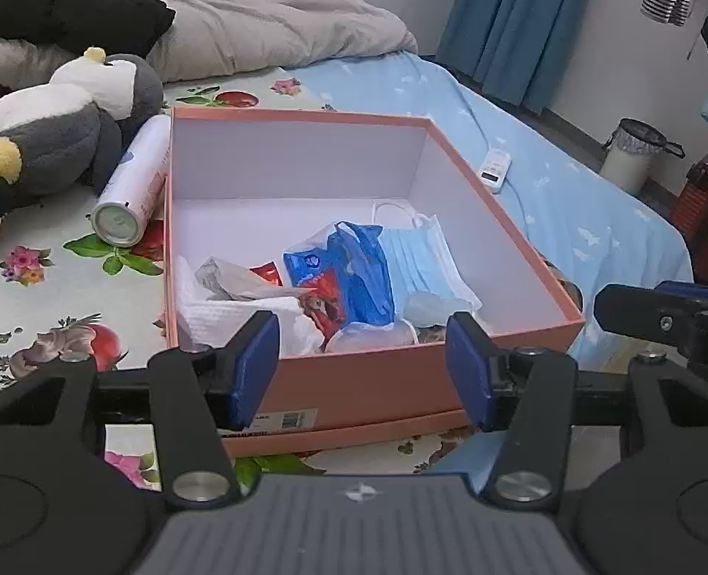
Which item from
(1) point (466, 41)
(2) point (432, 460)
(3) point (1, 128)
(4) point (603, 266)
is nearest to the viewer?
(2) point (432, 460)

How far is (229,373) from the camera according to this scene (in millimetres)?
102

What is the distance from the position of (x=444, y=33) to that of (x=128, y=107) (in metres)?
2.264

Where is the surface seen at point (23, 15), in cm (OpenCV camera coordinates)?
(-46.1, -35.1, 58.1)

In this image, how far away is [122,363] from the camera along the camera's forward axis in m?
0.432

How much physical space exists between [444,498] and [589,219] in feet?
2.567

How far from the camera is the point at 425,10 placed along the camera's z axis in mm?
2294

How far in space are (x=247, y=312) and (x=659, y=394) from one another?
322 mm

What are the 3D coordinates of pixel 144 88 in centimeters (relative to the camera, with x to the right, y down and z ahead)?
(-26.3, -23.9, 61.3)

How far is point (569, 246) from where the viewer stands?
68.7 centimetres

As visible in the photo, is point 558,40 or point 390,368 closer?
point 390,368

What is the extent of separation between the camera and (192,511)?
5.8cm

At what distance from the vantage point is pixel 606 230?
741 millimetres

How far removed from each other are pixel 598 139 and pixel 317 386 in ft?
7.784

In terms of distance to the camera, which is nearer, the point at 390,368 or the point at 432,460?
the point at 390,368

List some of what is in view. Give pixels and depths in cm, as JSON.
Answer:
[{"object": "salmon-pink open box", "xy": [366, 385], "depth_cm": 36.7}, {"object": "blue face mask", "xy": [428, 249], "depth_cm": 61.1}, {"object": "grey duvet", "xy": [247, 8], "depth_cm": 92.2}, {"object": "white spray can", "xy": [131, 193], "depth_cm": 51.5}]

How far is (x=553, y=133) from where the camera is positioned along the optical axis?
2.341 m

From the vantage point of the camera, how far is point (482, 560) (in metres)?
0.051
